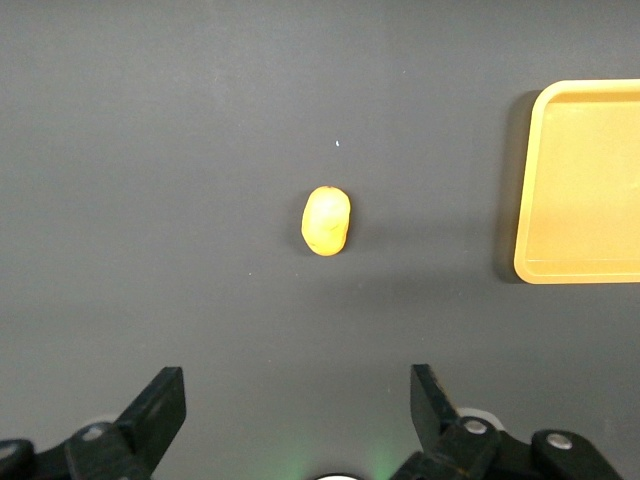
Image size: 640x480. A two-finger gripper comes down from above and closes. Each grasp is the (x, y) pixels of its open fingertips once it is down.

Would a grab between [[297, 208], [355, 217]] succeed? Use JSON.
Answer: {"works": true}

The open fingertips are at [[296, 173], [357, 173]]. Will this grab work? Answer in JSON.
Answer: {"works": false, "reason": "misses"}

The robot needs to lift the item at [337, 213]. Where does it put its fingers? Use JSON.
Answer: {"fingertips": [[295, 218], [354, 224]]}

